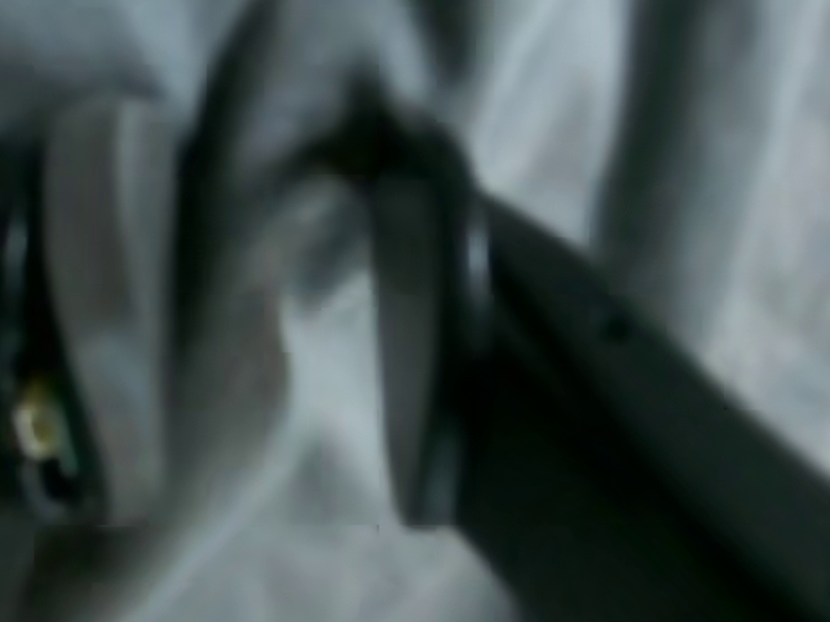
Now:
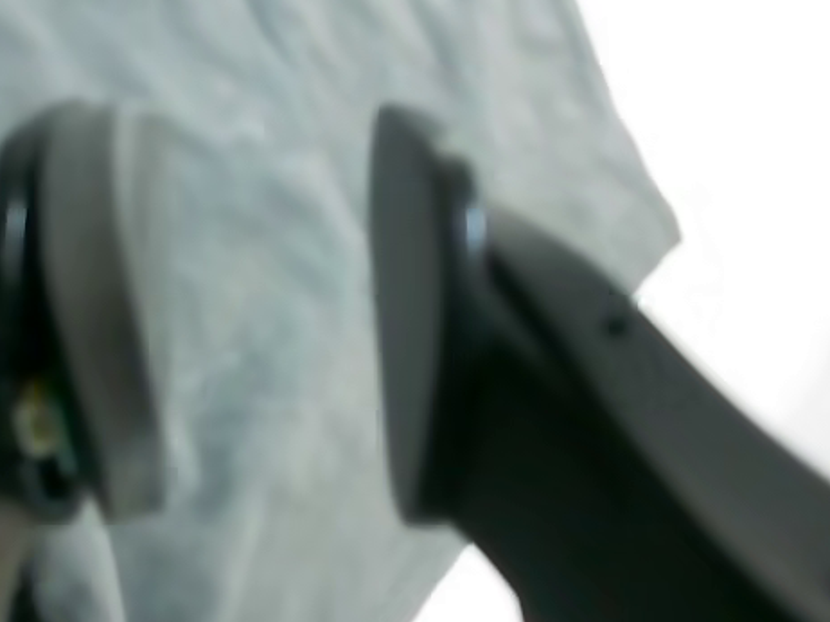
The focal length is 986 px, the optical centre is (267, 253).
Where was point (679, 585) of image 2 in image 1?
on the gripper
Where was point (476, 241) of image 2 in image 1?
on the gripper
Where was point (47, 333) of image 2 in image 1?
on the gripper
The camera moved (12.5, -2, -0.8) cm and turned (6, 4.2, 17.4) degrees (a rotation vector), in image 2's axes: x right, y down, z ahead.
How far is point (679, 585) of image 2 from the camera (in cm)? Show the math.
Same point in image 1: it moves with the camera, so can't triangulate
Estimated depth: about 6.3 cm
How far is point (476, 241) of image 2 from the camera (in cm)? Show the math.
Same point in image 1: it moves with the camera, so can't triangulate
Estimated depth: about 8.8 cm
